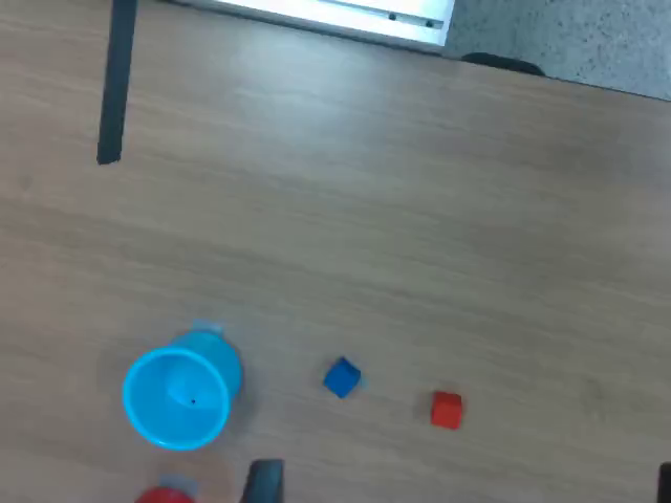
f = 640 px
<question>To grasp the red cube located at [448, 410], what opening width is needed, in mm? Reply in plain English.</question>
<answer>From the image, the width of the red cube located at [448, 410] is estimated at 29 mm.</answer>
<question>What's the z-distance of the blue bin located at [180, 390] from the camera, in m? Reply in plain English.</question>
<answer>The blue bin located at [180, 390] lies at roughly 0.653 m from the camera.</answer>
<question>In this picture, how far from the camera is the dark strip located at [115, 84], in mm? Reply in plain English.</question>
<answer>From where the picture was taken, the dark strip located at [115, 84] is about 605 mm away.</answer>
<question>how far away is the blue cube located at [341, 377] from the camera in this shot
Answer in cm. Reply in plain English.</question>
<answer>The distance between the lens and the blue cube located at [341, 377] is 61.0 cm.</answer>
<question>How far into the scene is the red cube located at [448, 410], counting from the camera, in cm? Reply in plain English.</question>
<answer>The distance from the camera to the red cube located at [448, 410] is 60.2 cm.</answer>
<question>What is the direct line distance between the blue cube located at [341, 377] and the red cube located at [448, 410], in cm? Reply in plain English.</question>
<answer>In the real scene, the blue cube located at [341, 377] and the red cube located at [448, 410] are separated by 10.4 cm, point to point.</answer>
